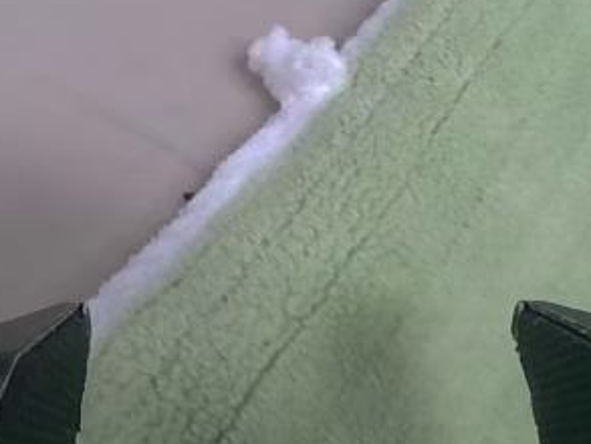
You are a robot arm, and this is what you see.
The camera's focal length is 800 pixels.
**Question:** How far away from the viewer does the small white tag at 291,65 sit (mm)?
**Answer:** Measured from the camera, the small white tag at 291,65 is 162 millimetres away.

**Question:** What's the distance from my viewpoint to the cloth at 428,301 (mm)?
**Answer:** The distance from the camera to the cloth at 428,301 comes out to 136 millimetres.

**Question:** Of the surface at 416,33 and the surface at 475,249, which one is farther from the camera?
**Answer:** Measured from the camera, the farther of the surface at 475,249 and the surface at 416,33 is the surface at 416,33.

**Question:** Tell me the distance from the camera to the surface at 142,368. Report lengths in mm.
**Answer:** Along the camera's viewing axis, the surface at 142,368 is 112 millimetres out.

